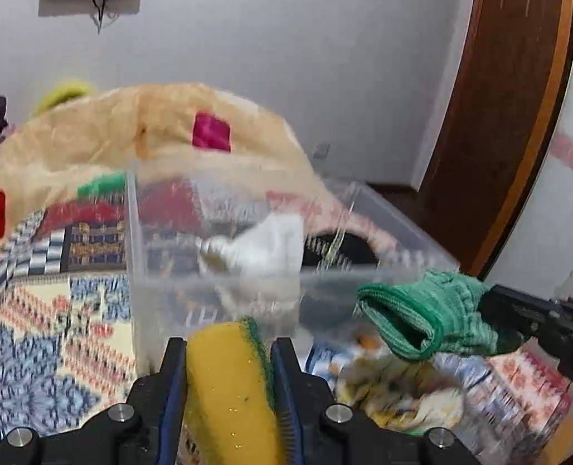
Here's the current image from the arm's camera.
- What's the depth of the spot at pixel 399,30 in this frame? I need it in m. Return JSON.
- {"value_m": 1.638}
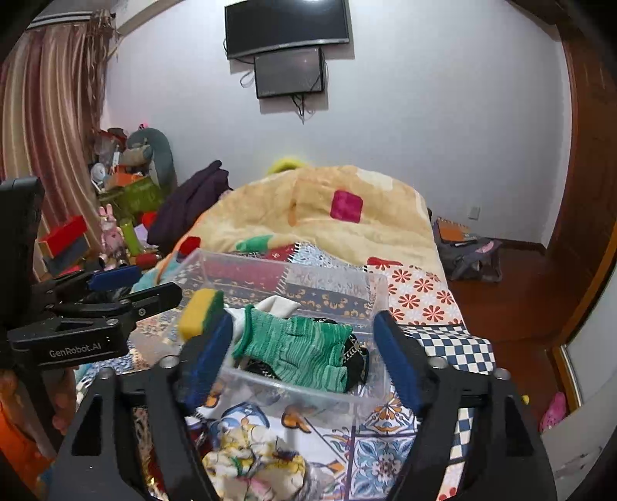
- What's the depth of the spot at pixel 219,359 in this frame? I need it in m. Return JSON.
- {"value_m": 0.091}
